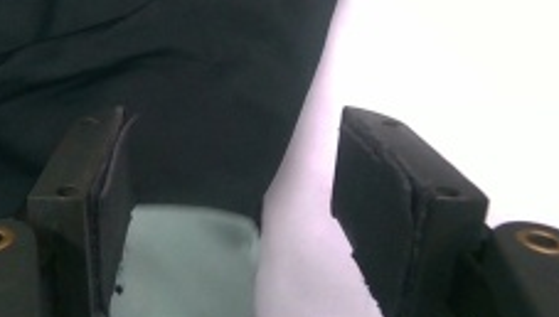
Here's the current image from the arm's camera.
What's the z-distance of pixel (360, 114) from the camera, in cm?
10.2
Estimate the camera's range to pixel (178, 190). (Unit: cm)
14.9
From where the camera is, is pixel (23, 45) the more distant one compared to pixel (264, 192)? (yes/no)
Yes.
Distance of pixel (432, 111) from the lens, in cm?
18.7
Give the depth of pixel (146, 237) relative to the camera. (Unit: cm)
10.4
What's the range from the camera to pixel (151, 18), in cm?
18.8
